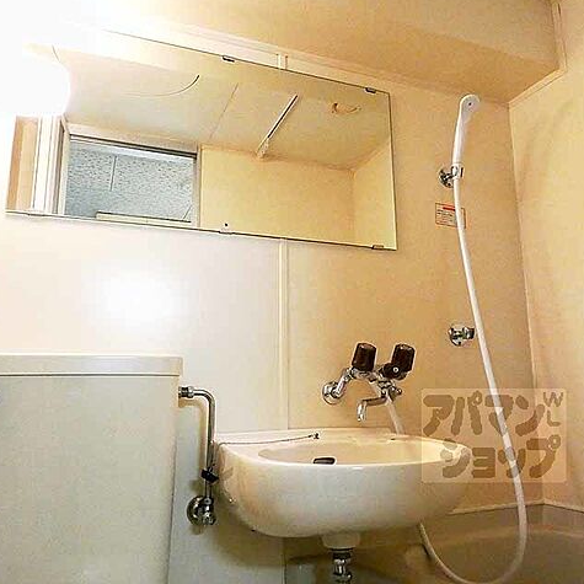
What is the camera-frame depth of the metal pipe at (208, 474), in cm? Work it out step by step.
Edge pixels: (195, 387), (205, 526)
Physical size across the line of sight ≈ 29.7 cm
Apparent size = √((205 - 195)² + (526 - 387)²) = 139 px
Focal length ≈ 510 px
Depth = focal length × physical size / apparent size = 510 × 29.7 / 139 = 109.0 cm
